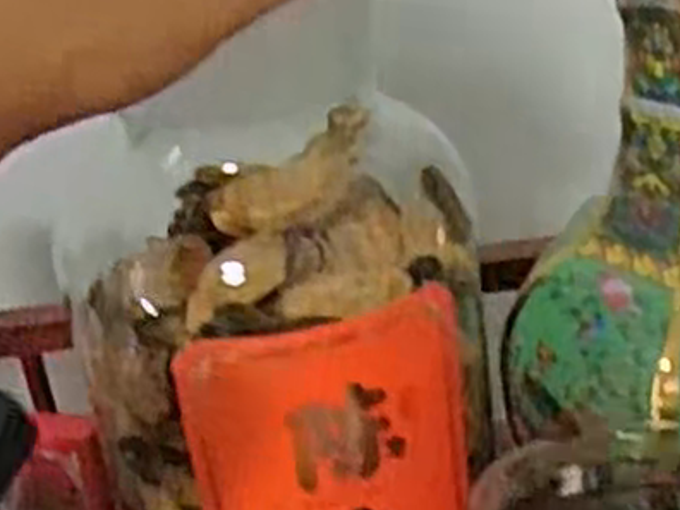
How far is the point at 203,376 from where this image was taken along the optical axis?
1.373ft

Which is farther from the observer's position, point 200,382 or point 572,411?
point 572,411

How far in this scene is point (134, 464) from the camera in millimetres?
480

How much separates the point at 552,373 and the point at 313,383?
0.095 meters

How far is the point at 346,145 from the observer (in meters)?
0.440

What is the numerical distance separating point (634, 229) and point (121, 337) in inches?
7.00

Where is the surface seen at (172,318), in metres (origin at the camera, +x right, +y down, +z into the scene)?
(-0.056, 0.022, 0.454)

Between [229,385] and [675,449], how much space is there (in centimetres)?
14.7

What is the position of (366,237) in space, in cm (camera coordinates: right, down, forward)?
(1.0, -0.6, 48.1)

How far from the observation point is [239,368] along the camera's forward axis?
420 millimetres

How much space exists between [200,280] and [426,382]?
0.084m

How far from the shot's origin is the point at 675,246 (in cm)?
45.0

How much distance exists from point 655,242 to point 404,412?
10.2 centimetres

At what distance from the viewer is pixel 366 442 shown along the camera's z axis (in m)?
0.434

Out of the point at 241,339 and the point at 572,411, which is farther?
the point at 572,411

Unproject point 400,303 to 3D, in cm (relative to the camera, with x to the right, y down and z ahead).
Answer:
(2.0, 1.6, 43.4)

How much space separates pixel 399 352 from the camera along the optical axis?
436 millimetres

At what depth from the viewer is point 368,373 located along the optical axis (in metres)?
0.433

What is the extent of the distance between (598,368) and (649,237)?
47mm

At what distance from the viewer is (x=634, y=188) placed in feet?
1.511
